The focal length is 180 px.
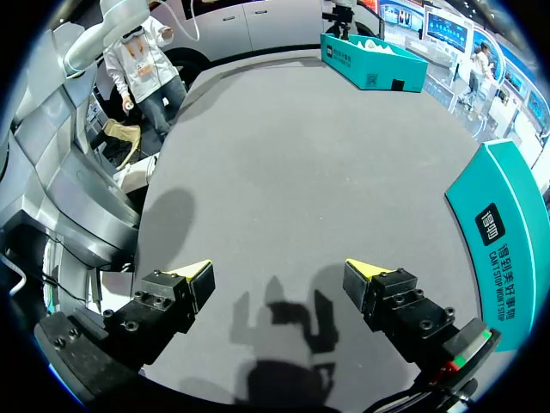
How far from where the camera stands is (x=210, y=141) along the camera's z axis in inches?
15.79

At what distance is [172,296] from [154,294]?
0.011 metres

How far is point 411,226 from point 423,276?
0.083 metres

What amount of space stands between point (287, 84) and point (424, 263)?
0.596 metres

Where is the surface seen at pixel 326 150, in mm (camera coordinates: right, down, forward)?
(97, -93, 332)

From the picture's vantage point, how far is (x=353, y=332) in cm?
17.0

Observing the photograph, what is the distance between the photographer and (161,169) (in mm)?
381

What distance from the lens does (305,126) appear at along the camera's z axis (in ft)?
1.236

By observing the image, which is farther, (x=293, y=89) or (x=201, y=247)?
(x=293, y=89)

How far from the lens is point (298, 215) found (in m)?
0.270

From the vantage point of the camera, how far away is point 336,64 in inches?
20.76

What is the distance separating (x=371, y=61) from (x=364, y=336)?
636 mm

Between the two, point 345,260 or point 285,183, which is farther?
point 285,183

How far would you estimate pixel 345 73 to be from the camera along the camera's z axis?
49.4 cm

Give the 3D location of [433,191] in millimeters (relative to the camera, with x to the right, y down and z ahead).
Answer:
(297, -14, 250)

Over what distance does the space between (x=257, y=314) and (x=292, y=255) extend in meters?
0.095

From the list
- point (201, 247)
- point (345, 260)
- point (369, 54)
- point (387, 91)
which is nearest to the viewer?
point (345, 260)

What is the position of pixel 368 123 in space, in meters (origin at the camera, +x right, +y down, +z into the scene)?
(0.215, -0.177, 0.363)

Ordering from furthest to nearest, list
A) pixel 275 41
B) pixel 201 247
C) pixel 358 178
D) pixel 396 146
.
pixel 275 41 → pixel 396 146 → pixel 358 178 → pixel 201 247

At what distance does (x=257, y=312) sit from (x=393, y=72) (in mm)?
708

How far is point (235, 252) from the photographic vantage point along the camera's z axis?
25.3 cm

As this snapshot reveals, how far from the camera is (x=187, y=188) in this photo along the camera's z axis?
1.096 ft

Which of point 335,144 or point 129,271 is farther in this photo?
point 129,271
